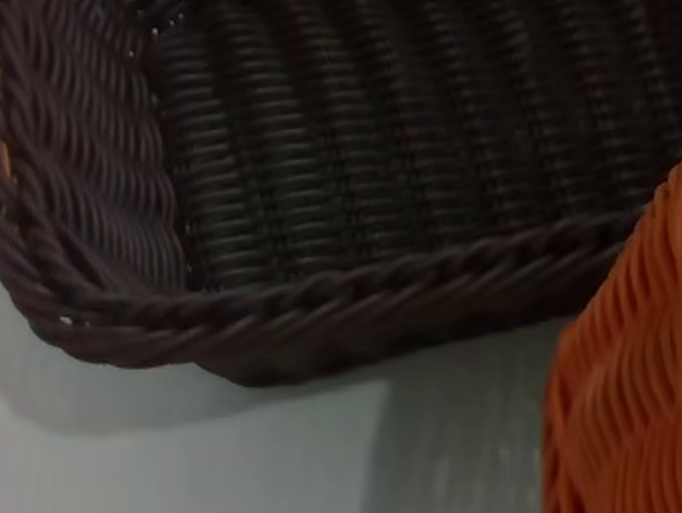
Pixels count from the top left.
Give the depth of pixel [375, 494] relative to the camera. A rough figure will do. Answer: 427mm
Guess how far pixel [190, 398] is from the lens. A rough figure will do. Answer: 453mm
Compute the depth of pixel [228, 238] in camera coordinates. A rough figure will do. Answer: 472mm
I want to know how far pixel [172, 58] is from the camera. A rough figure will do. Answer: 511mm
Is pixel [537, 32] in excess of 1000mm from the lens? True or false? Answer: false
